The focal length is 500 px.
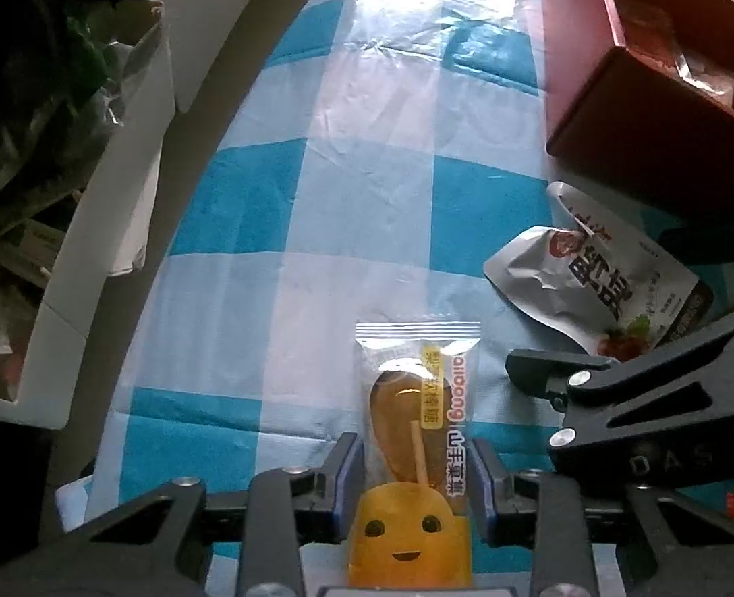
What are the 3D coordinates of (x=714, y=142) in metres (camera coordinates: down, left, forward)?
(-0.072, -0.149, 0.173)

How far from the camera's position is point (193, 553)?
0.254ft

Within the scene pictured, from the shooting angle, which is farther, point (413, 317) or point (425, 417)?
point (413, 317)

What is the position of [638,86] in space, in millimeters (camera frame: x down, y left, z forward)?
(-87, -105, 165)

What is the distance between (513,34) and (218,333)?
228 mm

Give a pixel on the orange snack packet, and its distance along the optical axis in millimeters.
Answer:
[416, 456], 143 millimeters

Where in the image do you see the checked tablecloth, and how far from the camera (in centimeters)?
(291, 186), 19.8 centimeters

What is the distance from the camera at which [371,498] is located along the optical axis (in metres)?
0.139

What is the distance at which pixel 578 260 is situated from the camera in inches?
7.35

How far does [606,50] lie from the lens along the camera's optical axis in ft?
0.537

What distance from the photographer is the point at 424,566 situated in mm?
130

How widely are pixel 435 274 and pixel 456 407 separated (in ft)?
0.194

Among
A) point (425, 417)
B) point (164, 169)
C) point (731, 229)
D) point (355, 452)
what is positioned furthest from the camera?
point (164, 169)

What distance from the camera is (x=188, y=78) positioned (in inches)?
14.44

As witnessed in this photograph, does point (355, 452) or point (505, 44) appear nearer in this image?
point (355, 452)

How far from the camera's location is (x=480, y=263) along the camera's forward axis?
195 millimetres

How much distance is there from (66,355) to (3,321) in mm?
49

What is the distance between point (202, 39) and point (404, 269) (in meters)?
0.314

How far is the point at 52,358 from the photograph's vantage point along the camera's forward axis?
23.6cm
